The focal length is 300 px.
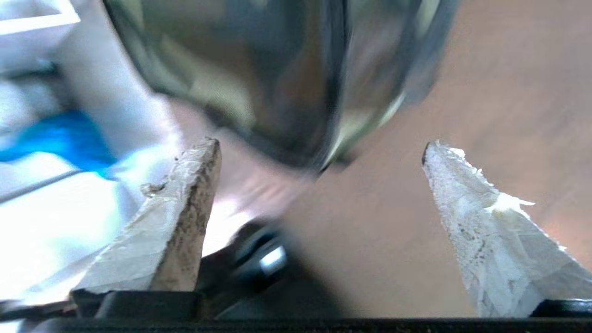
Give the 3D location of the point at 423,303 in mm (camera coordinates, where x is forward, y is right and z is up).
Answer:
(434, 182, -197)

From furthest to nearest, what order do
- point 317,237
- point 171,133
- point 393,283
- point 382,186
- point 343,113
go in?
1. point 171,133
2. point 317,237
3. point 393,283
4. point 382,186
5. point 343,113

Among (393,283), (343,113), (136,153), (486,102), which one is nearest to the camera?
(343,113)

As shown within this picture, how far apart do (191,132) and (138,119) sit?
35.0 cm

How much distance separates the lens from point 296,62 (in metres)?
0.214

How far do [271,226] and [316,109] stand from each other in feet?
1.579

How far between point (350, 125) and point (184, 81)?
0.646 feet

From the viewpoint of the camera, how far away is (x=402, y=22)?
0.699ft

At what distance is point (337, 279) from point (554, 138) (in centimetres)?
42.4

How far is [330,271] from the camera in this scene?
1.893 feet

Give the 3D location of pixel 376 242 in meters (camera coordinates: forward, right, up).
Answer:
(0.450, 0.116, -0.110)

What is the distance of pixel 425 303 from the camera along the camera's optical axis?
43.1 centimetres

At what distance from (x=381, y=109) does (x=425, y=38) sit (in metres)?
0.068

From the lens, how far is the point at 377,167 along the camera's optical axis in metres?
0.388

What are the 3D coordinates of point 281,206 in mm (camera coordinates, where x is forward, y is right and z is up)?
(600, -35, -75)

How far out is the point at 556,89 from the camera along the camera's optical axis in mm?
231

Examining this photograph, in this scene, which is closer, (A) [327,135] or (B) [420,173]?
(A) [327,135]

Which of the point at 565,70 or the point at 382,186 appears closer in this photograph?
the point at 565,70

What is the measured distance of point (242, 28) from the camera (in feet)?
0.763

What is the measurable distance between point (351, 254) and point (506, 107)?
329 mm

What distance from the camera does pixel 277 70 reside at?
0.230 meters

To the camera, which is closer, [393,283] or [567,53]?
[567,53]

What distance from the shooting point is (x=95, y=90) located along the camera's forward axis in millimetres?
1144
